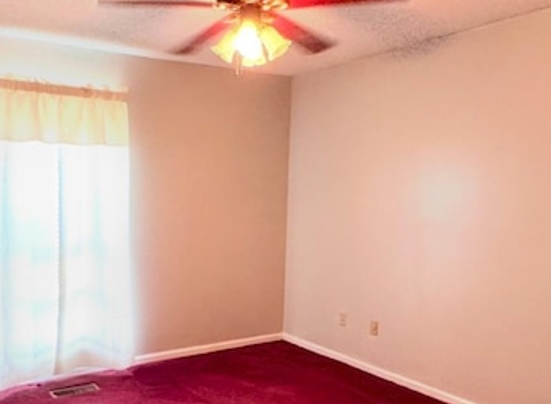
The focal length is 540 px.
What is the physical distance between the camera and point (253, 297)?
4645 mm

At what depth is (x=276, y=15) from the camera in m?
2.59

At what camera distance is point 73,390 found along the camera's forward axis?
3.37 metres

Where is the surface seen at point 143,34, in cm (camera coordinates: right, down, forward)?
(-84, -105, 342)

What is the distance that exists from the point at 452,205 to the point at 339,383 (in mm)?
1414

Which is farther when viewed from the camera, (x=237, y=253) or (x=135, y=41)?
(x=237, y=253)

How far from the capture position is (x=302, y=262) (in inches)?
185

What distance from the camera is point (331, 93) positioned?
4.43 meters

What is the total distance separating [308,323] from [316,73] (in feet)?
6.74

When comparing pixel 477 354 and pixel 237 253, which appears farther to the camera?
pixel 237 253

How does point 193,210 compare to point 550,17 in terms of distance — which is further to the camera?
point 193,210

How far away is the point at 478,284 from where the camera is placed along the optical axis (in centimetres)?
348

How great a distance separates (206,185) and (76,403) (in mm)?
1924

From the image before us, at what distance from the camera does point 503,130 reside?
3369mm

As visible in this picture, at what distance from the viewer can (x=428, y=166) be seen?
375 cm

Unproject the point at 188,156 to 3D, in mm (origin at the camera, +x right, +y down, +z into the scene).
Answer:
(-686, -351, 4213)

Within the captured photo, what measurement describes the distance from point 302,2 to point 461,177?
172 cm

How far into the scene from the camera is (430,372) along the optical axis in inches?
146

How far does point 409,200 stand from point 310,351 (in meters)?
1.54

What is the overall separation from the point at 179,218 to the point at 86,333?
1125 mm

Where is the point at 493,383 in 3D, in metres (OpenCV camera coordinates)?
(1.27, 1.09, 3.39)
